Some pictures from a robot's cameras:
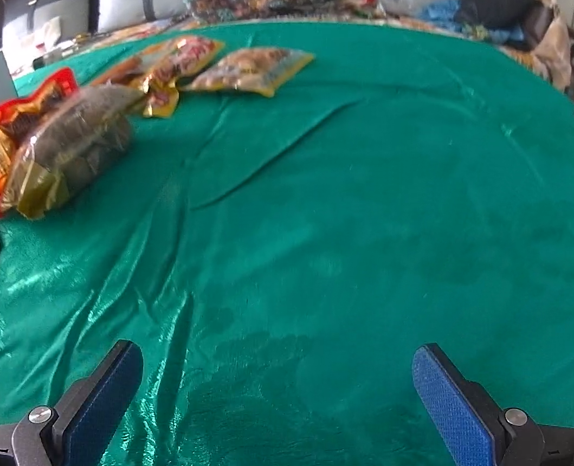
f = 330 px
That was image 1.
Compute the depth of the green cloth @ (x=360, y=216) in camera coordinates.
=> 170 millimetres from the camera.
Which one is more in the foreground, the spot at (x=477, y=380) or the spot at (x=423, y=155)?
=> Should be the spot at (x=477, y=380).
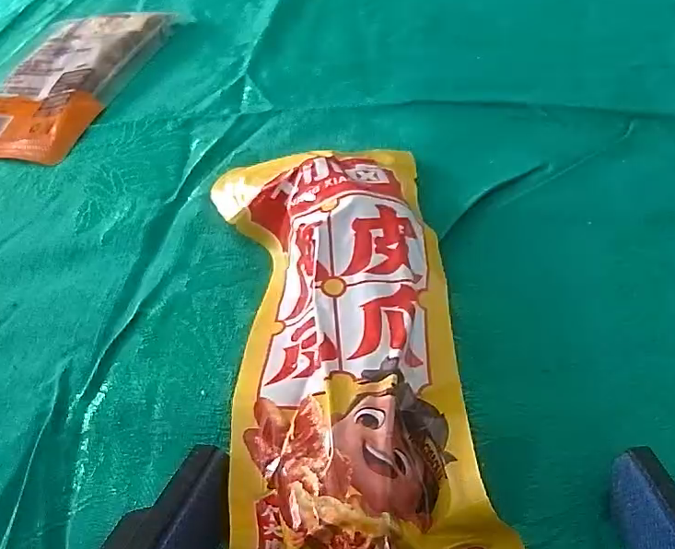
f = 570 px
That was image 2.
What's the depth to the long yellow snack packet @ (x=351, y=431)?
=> It's 98 millimetres away.
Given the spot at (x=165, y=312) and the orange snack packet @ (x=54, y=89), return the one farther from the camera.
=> The farther one is the orange snack packet @ (x=54, y=89).
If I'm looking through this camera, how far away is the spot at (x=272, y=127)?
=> 205 millimetres.
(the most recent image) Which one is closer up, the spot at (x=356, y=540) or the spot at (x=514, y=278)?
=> I'd say the spot at (x=356, y=540).
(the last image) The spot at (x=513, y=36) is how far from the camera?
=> Close to 237 millimetres.
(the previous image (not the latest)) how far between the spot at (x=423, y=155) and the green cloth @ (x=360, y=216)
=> Looks like 81 millimetres.
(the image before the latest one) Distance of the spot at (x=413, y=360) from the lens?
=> About 117 millimetres from the camera.
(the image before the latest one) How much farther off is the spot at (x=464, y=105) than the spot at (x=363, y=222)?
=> The gap is 104 millimetres.
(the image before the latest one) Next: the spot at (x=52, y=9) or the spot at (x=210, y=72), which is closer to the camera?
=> The spot at (x=210, y=72), by the look of it.
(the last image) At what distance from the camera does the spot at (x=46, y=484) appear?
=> Its depth is about 123 millimetres.
